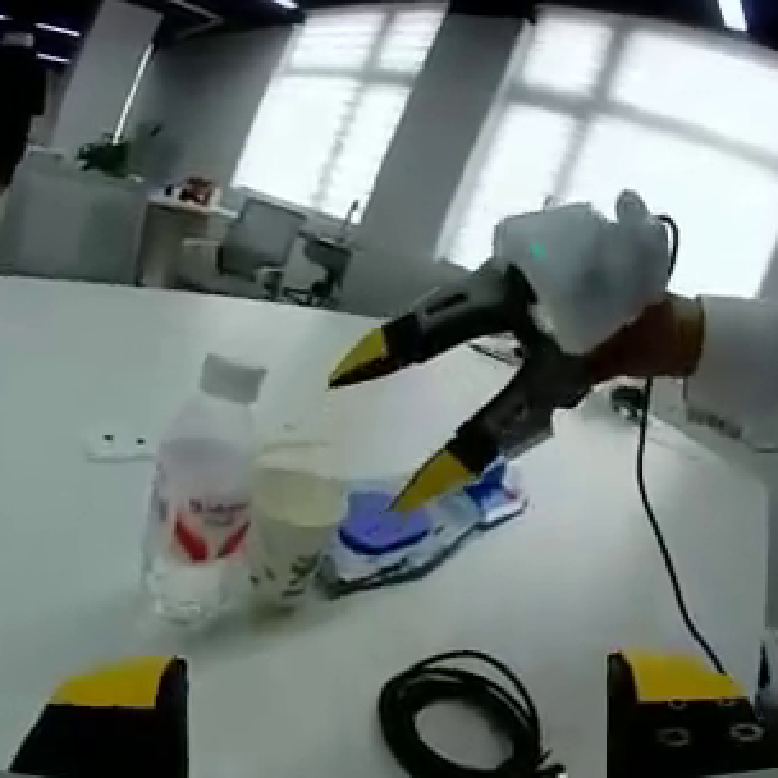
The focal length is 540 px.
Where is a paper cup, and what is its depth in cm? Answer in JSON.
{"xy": [298, 513], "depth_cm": 35.5}
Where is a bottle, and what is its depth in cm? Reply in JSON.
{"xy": [208, 444], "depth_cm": 26.2}
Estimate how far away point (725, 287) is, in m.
2.050
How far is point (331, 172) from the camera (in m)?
3.537
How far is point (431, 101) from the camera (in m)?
2.961
